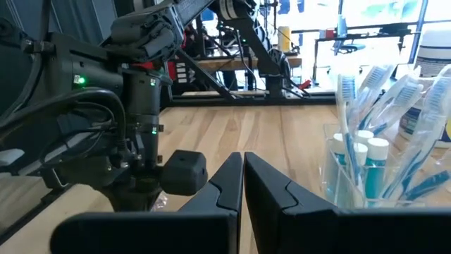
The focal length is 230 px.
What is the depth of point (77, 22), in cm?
269.9
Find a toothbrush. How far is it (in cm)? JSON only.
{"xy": [402, 96], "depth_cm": 25.5}
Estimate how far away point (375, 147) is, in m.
0.27
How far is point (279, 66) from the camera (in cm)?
65.7
